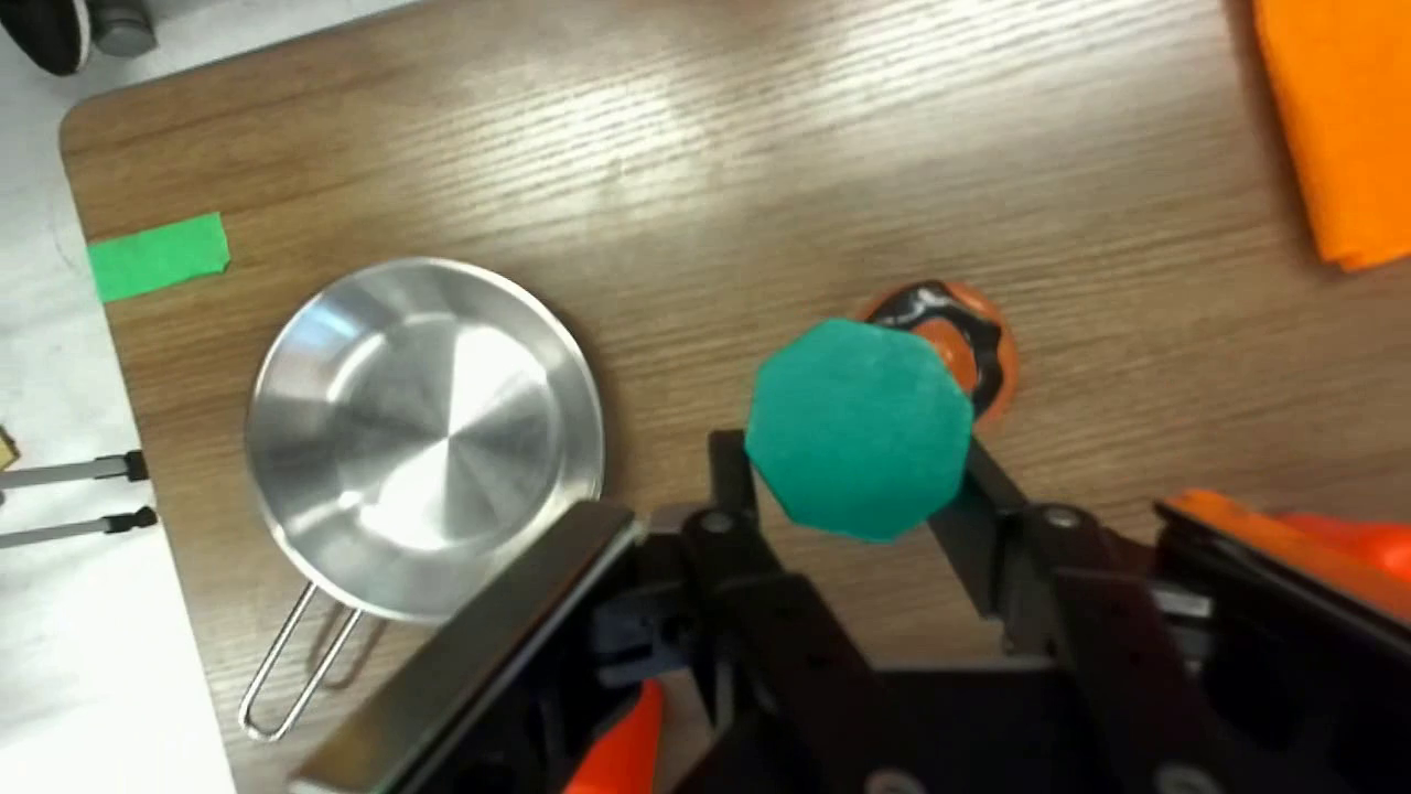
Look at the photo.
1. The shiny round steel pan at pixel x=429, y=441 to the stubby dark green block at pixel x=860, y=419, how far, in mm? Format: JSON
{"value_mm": 225}
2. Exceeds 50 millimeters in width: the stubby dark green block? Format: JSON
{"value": false}
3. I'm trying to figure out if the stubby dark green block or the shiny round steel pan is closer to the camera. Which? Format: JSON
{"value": "stubby dark green block"}
